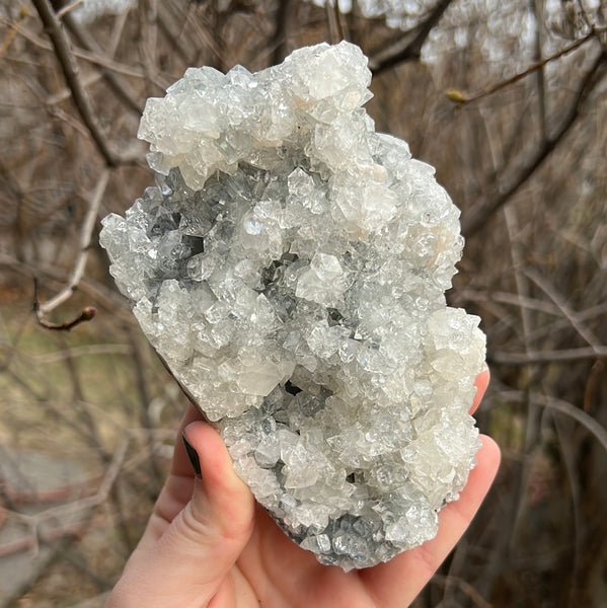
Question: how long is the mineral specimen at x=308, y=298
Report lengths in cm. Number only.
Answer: 14.5

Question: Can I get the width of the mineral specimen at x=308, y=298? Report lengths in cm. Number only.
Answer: 9.3

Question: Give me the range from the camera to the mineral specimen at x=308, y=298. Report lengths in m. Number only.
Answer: 0.246

